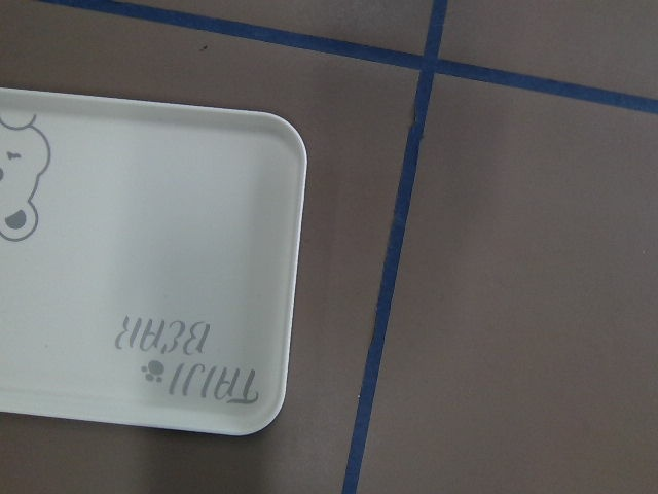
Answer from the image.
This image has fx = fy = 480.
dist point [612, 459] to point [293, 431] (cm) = 23
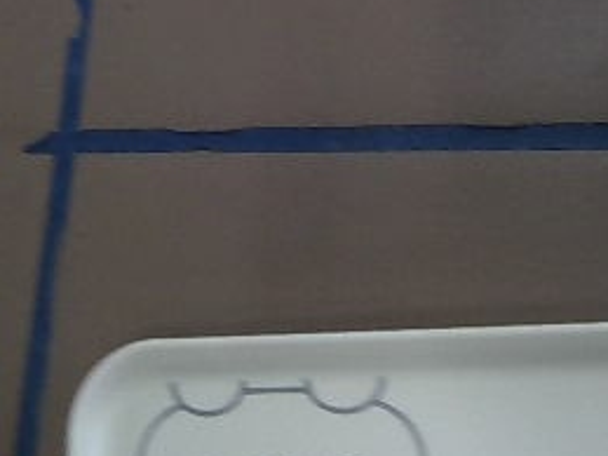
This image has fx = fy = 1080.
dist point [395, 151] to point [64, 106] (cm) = 14
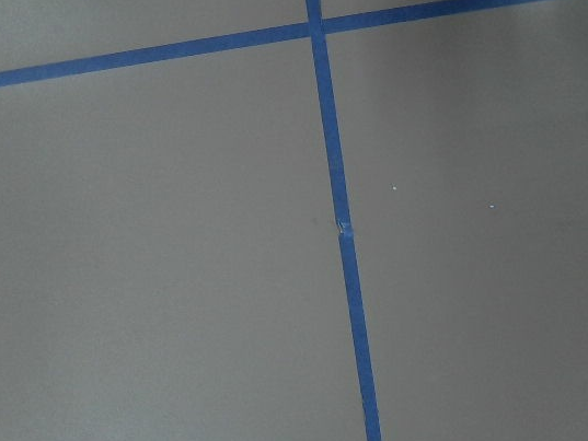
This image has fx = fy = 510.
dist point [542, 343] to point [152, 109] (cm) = 31
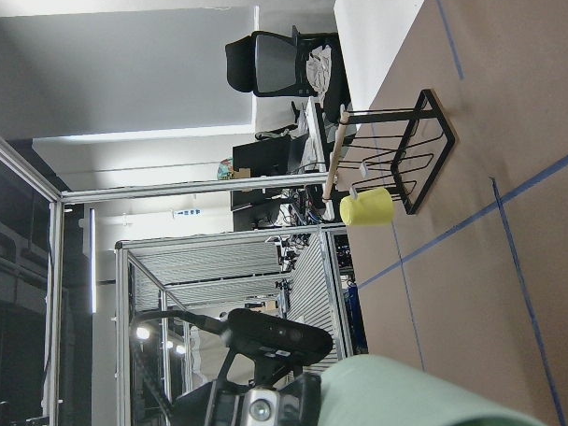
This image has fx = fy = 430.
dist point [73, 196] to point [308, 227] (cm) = 106
